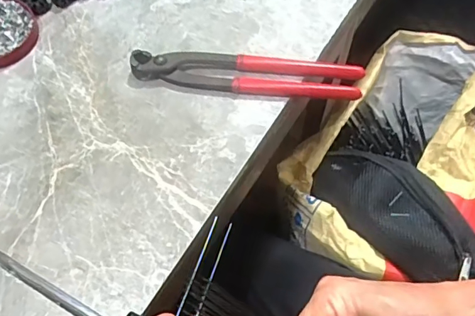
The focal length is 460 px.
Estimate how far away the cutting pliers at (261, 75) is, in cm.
41.1
